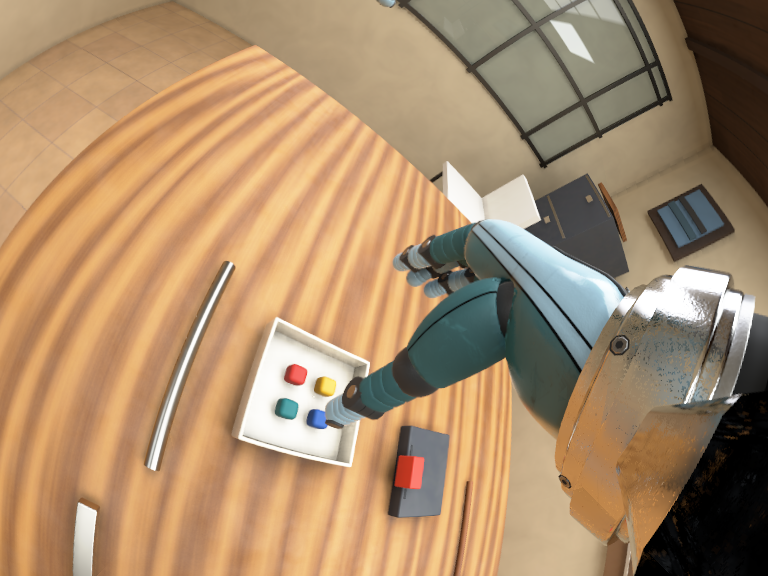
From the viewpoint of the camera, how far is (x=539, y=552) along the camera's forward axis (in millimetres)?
1240

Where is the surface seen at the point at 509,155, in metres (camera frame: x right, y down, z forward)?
(1.055, -1.113, 2.153)

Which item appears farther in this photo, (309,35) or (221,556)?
(309,35)

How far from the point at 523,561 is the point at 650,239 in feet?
8.75

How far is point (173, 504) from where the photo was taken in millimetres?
165

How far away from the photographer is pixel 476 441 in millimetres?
482

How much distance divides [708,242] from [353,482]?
2656mm

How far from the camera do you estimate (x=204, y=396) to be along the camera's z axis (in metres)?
0.23

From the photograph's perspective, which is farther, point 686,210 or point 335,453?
point 686,210

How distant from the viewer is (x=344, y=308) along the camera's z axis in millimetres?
389

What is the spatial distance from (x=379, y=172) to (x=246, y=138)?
282mm

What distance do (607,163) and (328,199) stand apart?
8.944ft

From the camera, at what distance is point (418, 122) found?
2.07 metres

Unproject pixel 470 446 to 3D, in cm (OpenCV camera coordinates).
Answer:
(15.7, 28.7, 46.5)

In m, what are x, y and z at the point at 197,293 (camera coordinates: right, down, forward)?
(-0.191, 0.006, 0.260)

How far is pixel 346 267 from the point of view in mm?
417

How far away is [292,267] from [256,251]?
50 mm

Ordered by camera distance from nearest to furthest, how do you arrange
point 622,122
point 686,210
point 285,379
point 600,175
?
1. point 285,379
2. point 686,210
3. point 622,122
4. point 600,175

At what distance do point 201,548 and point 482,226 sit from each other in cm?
34.2

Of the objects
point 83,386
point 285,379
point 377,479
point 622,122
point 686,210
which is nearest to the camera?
point 83,386

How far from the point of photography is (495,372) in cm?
61.0

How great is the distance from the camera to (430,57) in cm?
161.5

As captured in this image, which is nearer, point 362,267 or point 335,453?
point 335,453
